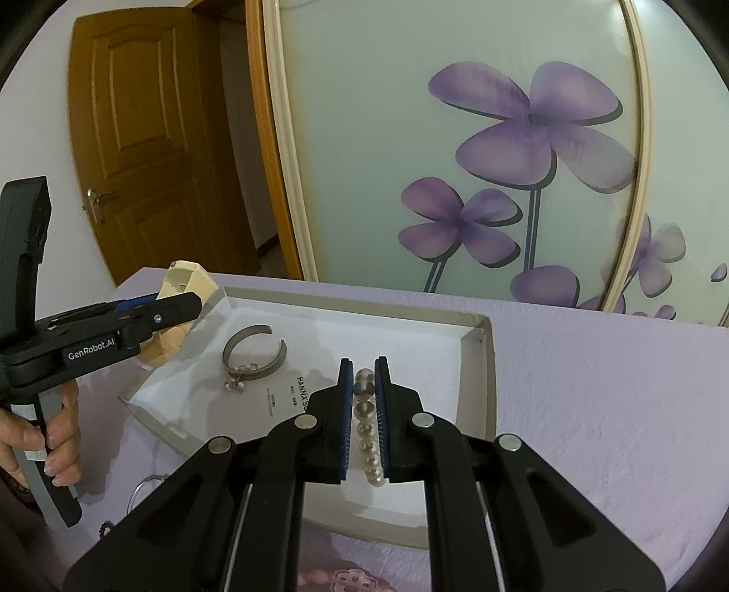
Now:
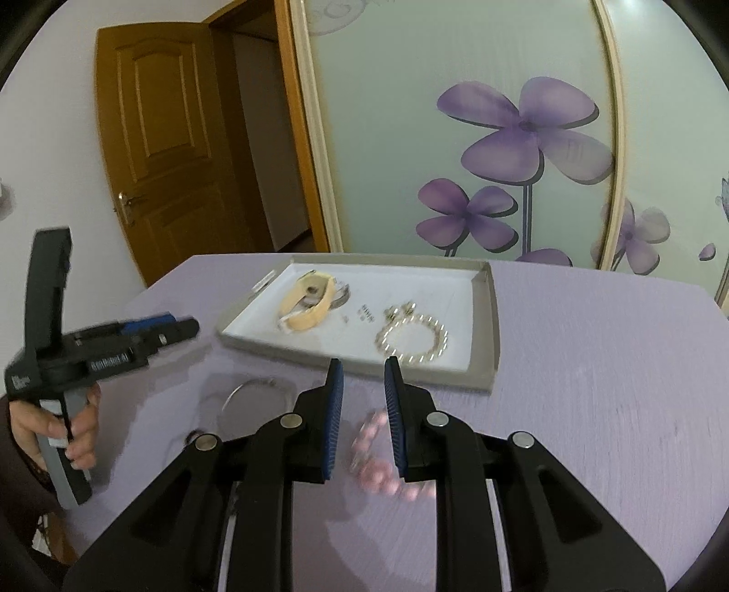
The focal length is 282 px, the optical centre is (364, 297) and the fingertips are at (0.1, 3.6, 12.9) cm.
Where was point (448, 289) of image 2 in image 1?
[430, 349]
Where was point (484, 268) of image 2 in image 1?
[481, 325]
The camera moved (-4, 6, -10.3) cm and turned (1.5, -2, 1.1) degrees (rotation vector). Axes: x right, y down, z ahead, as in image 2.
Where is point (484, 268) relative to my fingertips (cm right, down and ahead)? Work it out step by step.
Match in image 1: (481, 325)
Lens distortion: small
With the camera's turn undone = (481, 325) rotated by (-1.5, 2, -1.1) degrees = (494, 331)
Disparity in y = 331 − 268 = 63 px
Pixels from centre = 331 − 297 = 34 px
Depth = (focal length × move down − pixels from centre × move ahead) ÷ disparity = (282 × 6 − 34 × (-10.3)) ÷ 63 = (1692 − (-350.2)) ÷ 63 = 2042.2 ÷ 63 = 32.4 cm
Right of the camera ≈ 14.9 cm
Down from the camera ≈ -3.5 cm
Offset = (right, down, depth) − fingertips = (14.9, -3.5, 32.4) − (0.1, 3.6, 12.9) = (14.8, -7.1, 19.5) cm
If I closed now, would that point be between the fingertips? no
